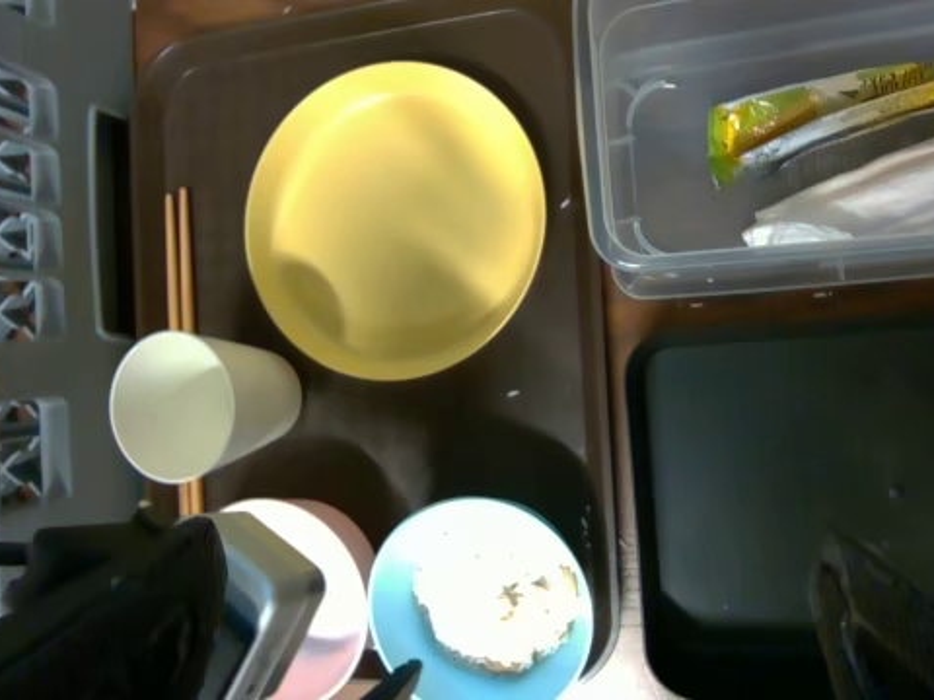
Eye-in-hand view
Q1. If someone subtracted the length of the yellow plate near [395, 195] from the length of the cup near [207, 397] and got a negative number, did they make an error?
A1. no

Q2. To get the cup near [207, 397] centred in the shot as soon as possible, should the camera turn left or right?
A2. left

